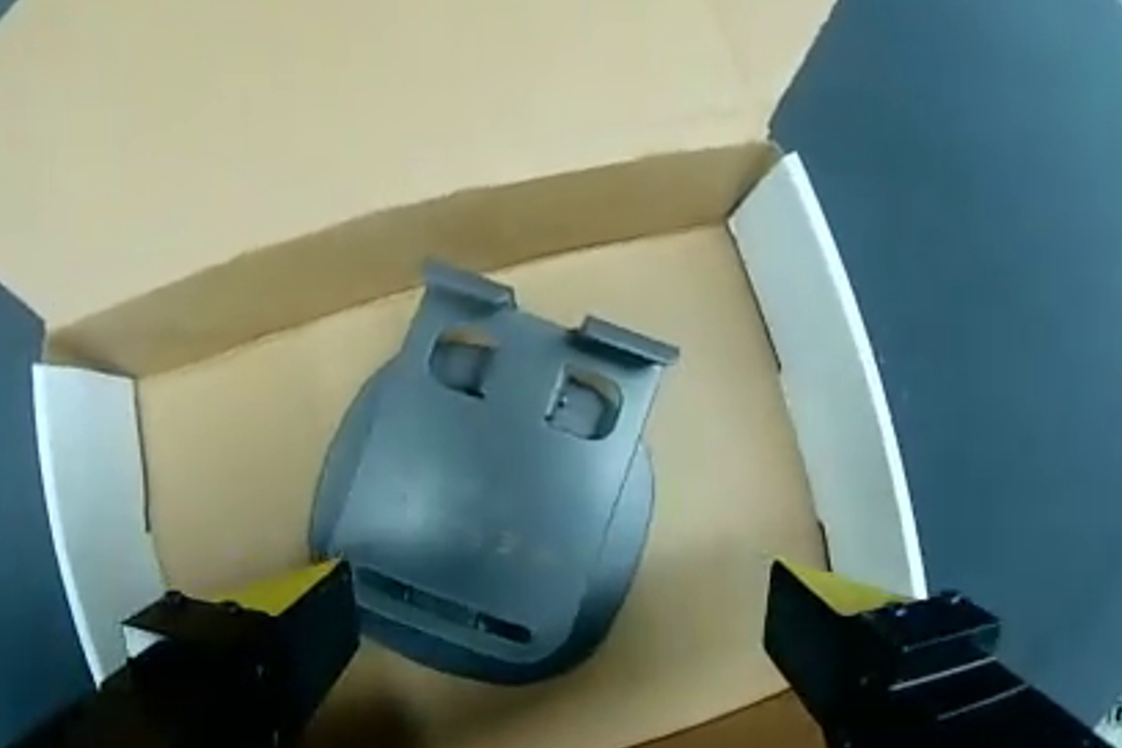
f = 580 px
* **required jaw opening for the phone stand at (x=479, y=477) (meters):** 0.086
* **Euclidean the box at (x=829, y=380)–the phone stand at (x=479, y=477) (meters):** 0.091
